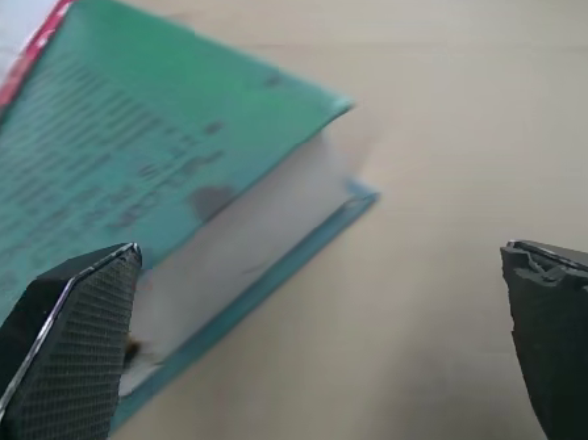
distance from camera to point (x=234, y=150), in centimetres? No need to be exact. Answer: about 13 cm
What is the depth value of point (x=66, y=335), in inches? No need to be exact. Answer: about 3 in
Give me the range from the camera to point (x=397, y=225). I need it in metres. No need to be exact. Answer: about 0.13 m
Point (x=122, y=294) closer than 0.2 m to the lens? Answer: yes
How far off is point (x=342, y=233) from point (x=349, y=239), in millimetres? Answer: about 3 mm
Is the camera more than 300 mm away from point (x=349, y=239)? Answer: no
